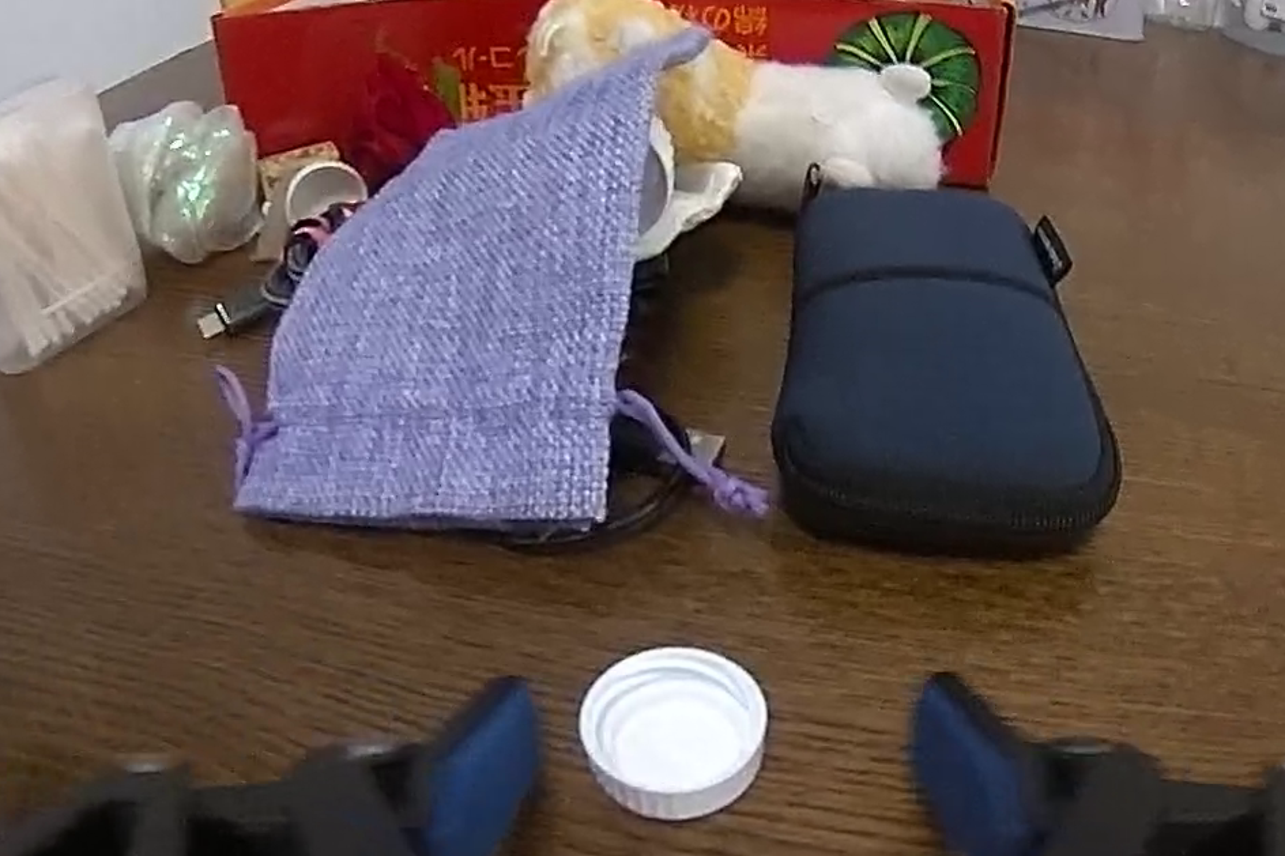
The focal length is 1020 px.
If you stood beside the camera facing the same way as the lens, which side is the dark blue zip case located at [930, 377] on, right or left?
right
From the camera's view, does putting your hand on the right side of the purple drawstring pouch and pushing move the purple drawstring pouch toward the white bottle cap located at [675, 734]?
no
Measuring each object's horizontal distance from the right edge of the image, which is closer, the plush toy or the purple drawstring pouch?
the plush toy
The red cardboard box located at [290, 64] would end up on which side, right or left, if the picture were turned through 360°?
left
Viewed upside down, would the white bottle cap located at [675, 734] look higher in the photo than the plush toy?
yes
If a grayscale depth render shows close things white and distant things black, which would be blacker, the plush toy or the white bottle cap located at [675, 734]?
the plush toy
